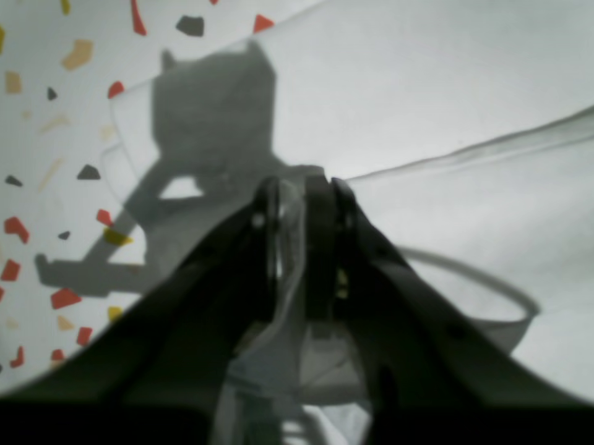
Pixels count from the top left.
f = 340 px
Seen from the camera, which is farther off, the spot at pixel <558, 59> or the spot at pixel <110, 108>?
Answer:
the spot at pixel <110, 108>
quick q: the spot at pixel <520, 144> under 30 cm from the cam? (yes/no)
Answer:
yes
Give an estimate of the distance between the spot at pixel <110, 108> and the spot at pixel <558, 59>. Round it.
Answer:
16 cm
Camera-to-spot at pixel <292, 118> range? Round it.
Answer:
12 cm
Who's closer to the camera, the spot at pixel <432, 115> or the spot at pixel <15, 96>?
Answer:
the spot at pixel <432, 115>
